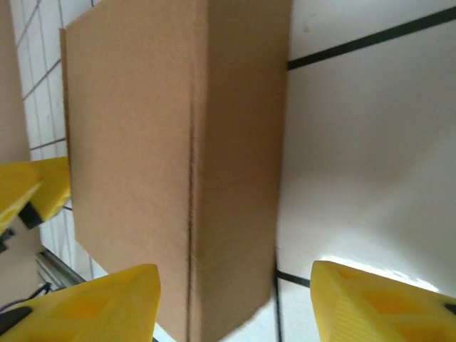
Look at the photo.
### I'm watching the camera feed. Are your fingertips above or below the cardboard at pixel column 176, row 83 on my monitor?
In the picture, the fingertips are below the cardboard at pixel column 176, row 83.

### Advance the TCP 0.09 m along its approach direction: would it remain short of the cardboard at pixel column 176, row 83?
no

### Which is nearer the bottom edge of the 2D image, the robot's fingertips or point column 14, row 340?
Point column 14, row 340 is closer to the bottom edge than the robot's fingertips.

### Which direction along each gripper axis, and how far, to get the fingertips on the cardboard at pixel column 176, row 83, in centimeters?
In the end effector's own frame, reaching the cardboard at pixel column 176, row 83 takes a move of 2.1 cm left, 5.6 cm up and 3.9 cm forward.

